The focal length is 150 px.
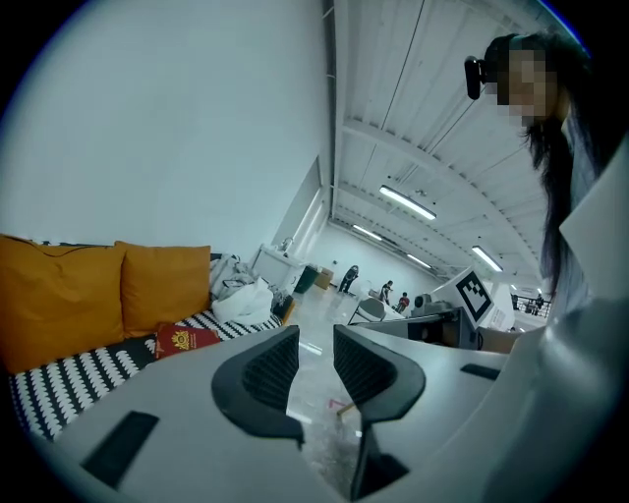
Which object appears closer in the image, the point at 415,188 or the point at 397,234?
the point at 415,188

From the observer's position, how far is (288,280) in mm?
1665

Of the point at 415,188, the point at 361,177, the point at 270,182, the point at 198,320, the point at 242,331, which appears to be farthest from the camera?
the point at 361,177

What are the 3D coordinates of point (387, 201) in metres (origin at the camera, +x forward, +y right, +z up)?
(3.300, 1.814, 1.340)

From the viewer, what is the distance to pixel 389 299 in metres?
4.765

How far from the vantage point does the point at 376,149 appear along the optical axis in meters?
1.964

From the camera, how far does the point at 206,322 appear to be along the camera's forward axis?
0.662m

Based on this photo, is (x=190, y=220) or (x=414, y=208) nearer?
(x=190, y=220)

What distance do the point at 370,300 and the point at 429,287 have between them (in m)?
4.138

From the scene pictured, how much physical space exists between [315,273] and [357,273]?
219.3cm

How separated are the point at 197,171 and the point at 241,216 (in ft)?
1.776

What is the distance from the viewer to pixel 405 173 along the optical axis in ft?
6.936

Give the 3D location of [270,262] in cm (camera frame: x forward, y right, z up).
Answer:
(166.8, -49.6, -7.5)

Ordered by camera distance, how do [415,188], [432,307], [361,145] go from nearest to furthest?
[432,307], [361,145], [415,188]

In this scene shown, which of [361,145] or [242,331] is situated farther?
[361,145]

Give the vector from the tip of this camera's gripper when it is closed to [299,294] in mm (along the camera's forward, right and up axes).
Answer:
(3164, -336, -805)

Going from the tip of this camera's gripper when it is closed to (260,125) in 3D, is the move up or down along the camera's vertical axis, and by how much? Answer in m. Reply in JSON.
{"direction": "up", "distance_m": 0.916}

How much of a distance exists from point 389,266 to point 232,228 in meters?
5.036

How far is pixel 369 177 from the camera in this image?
2.794 m

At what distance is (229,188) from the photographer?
82.6cm

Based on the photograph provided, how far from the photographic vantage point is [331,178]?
3328mm

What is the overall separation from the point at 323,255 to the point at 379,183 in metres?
3.013

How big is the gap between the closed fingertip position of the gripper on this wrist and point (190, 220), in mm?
897

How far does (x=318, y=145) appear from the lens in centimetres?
179.7

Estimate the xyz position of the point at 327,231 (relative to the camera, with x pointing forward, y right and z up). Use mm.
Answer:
(5186, 495, 885)

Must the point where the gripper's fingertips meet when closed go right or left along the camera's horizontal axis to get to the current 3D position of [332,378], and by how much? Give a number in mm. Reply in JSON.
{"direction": "right", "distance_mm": 169}

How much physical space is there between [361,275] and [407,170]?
358.3cm
